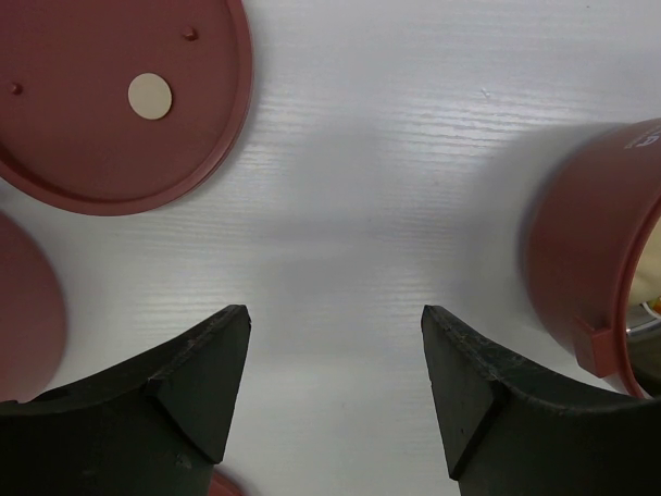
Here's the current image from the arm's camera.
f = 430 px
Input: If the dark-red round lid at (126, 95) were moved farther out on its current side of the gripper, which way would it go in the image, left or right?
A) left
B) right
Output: A) left
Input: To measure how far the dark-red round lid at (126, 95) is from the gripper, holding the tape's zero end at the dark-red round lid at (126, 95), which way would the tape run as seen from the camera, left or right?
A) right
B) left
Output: A) right
